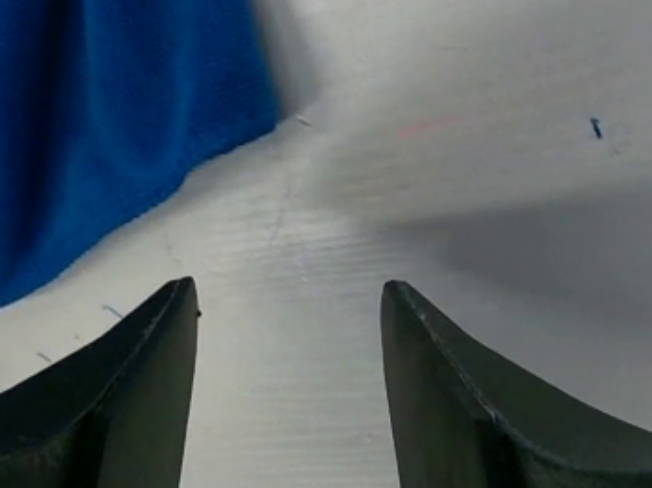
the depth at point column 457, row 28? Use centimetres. The depth is 13.9 cm.
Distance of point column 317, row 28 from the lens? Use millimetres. Estimated at 151 mm.
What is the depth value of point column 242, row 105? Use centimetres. That's 15.3 cm.
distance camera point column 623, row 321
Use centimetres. About 14.8 cm.
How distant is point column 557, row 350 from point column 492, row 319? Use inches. Just about 0.6 in.
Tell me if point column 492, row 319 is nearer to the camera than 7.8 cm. No
